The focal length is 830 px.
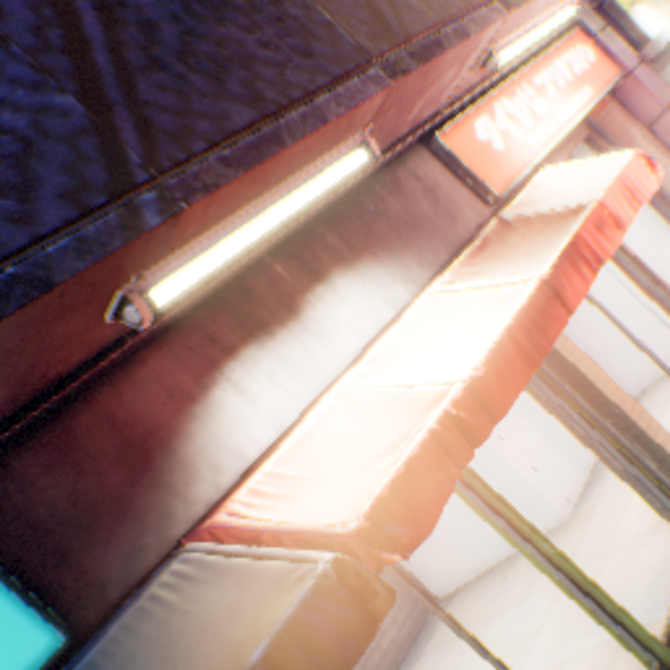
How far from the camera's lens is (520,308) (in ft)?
16.5

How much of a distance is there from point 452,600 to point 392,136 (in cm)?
762

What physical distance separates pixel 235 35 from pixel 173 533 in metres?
2.62

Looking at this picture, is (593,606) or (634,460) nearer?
(593,606)

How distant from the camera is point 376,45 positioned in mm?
5335

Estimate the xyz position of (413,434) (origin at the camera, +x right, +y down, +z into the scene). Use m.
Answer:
(0.42, 0.53, 4.26)

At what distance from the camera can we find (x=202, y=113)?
4151 millimetres

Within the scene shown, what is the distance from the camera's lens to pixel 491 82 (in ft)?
26.7

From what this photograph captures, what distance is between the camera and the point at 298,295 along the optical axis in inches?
210

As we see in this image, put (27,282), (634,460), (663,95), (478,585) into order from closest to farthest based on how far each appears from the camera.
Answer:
1. (27,282)
2. (634,460)
3. (663,95)
4. (478,585)

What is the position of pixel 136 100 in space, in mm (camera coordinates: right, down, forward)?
(-872, -1030, 3982)

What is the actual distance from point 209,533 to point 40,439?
2.94 feet

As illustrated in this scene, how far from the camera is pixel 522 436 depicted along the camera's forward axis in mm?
10593

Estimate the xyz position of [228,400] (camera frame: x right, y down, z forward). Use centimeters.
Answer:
(-57, 38, 461)

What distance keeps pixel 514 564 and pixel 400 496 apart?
752 centimetres

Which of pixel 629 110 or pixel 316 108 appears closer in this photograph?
pixel 316 108

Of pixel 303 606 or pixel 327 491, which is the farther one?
pixel 327 491

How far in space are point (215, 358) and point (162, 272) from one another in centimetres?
85

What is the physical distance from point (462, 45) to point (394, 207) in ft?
3.95

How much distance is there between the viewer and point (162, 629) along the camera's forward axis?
11.4 ft

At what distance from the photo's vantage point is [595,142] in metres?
10.1

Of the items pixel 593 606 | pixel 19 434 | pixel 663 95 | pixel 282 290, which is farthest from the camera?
pixel 663 95

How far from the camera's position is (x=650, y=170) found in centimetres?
716
